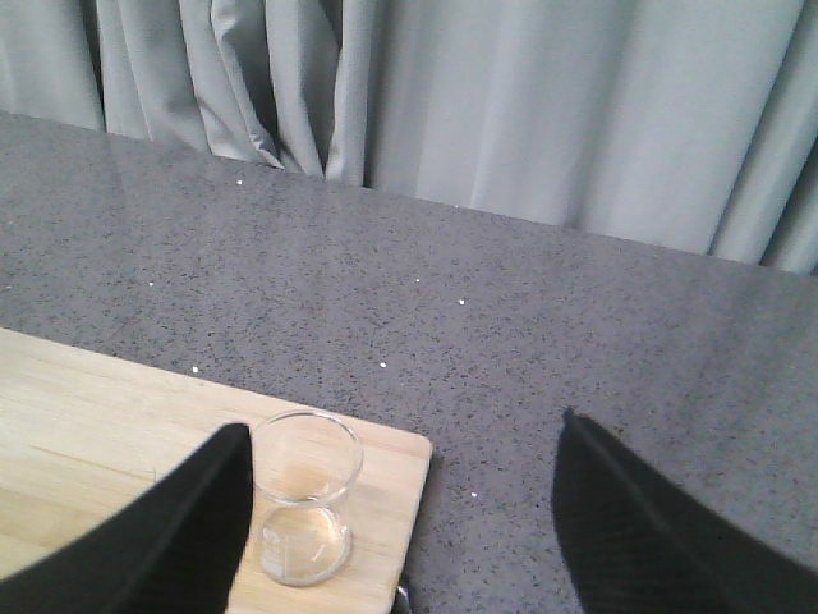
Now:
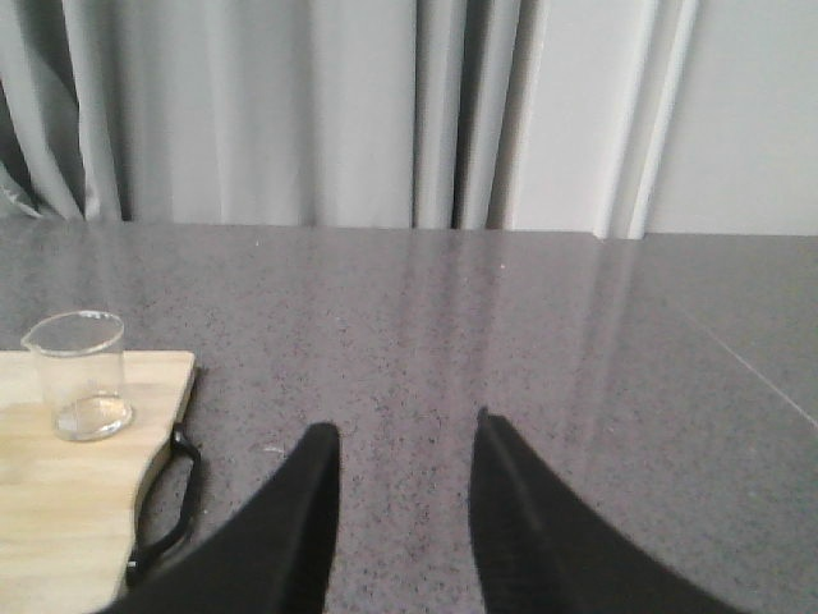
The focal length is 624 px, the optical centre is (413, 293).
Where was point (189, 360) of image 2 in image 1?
[426, 453]
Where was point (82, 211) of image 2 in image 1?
[324, 171]
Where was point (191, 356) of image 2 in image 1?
[428, 446]
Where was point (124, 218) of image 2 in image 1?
[365, 185]
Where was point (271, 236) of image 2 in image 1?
[526, 238]
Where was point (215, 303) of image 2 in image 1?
[456, 340]
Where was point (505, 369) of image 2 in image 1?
out of view
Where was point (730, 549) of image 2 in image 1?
out of view
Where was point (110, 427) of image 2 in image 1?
[323, 570]
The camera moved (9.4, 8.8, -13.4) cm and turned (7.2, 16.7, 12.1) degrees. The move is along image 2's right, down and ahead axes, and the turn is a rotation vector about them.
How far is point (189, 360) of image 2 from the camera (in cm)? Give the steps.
In image 1: (426, 453)
Lens distortion: small
Corrected for the turn = (426, 453) rotated by (-7.2, -16.7, -12.1) degrees = (283, 559)
Shift in y = 559 - 360 = 199 px
Pixels from centre = 559 - 293 = 266 px
Depth = (focal length × move down - pixels from centre × move ahead) / shift = (624 × 8.8 - 266 × (-13.4)) / 199 = (5491.2 - (-3564.4)) / 199 = 9055.6 / 199 = 45.5 cm
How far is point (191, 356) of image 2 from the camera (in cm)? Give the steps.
In image 1: (428, 446)
Lens distortion: small
Corrected for the turn = (428, 446) rotated by (-7.2, -16.7, -12.1) degrees = (284, 551)
Shift in y = 551 - 356 = 195 px
Pixels from centre = 551 - 293 = 258 px
Depth = (focal length × move down - pixels from centre × move ahead) / shift = (624 × 8.8 - 258 × (-13.4)) / 195 = (5491.2 - (-3457.2)) / 195 = 8948.4 / 195 = 45.9 cm
